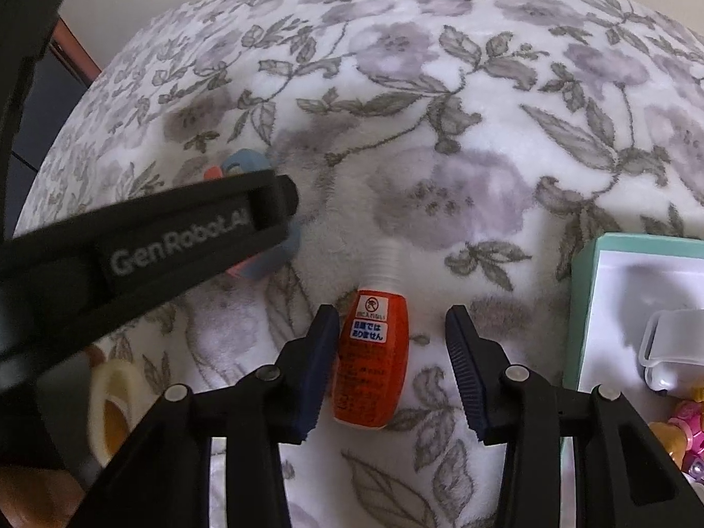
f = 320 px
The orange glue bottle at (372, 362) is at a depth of 10 cm.
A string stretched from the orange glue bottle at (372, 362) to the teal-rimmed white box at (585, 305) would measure 8 cm.
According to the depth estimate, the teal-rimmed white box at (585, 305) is 9 cm from the camera.
